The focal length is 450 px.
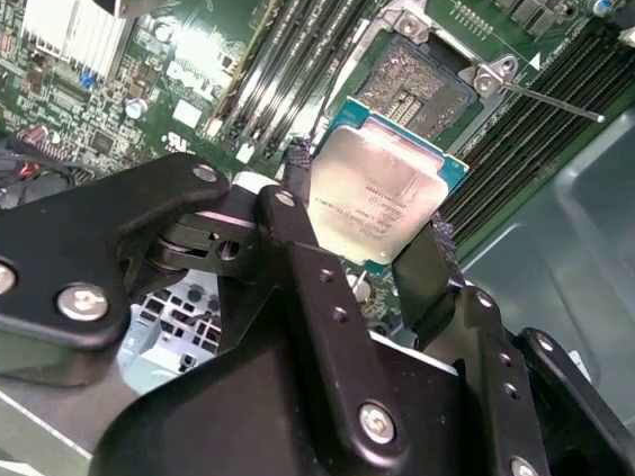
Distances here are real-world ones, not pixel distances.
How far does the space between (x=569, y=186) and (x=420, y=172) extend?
140 mm

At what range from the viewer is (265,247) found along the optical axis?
0.099 meters

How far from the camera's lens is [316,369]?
6.7 centimetres

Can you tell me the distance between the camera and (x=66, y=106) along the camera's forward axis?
0.825ft

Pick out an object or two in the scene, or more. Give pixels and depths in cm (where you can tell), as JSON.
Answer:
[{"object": "cpu", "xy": [379, 190], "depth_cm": 14.2}, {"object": "thin metal locking lever", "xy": [553, 101]}]

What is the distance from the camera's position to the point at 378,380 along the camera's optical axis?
2.71 inches

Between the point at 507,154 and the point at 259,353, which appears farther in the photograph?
the point at 507,154

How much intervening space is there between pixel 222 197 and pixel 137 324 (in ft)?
0.744

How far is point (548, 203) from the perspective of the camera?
238 millimetres

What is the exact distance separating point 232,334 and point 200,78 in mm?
176

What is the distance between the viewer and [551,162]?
0.237 m

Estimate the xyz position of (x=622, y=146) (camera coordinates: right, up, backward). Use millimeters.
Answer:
(151, 45, -216)

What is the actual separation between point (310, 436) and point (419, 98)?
0.196 m

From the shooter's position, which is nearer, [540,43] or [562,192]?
[540,43]

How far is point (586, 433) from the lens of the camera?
0.294 ft

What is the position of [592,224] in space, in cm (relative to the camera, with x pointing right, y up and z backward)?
(12.9, 0.6, -20.5)

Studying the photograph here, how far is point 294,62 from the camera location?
22.1cm

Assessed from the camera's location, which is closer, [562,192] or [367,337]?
[367,337]
